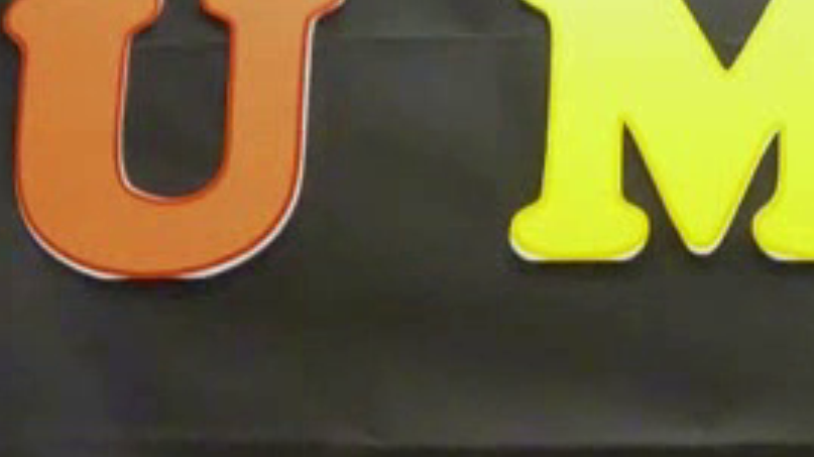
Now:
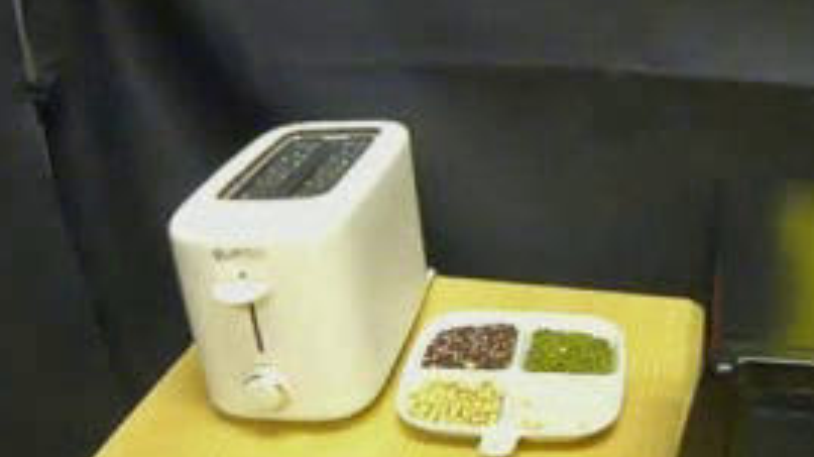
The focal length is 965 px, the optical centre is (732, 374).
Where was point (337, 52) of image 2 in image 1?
[67, 427]
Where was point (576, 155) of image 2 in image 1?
out of view
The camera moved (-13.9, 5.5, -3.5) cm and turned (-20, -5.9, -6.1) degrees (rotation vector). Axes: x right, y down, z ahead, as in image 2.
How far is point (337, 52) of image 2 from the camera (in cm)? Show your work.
Match in image 1: (67, 427)
Lens distortion: too large to triangulate
Depth ≈ 71.7 cm
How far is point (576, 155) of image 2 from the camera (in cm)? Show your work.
Match in image 1: out of view, so can't triangulate
Depth ≈ 78.6 cm
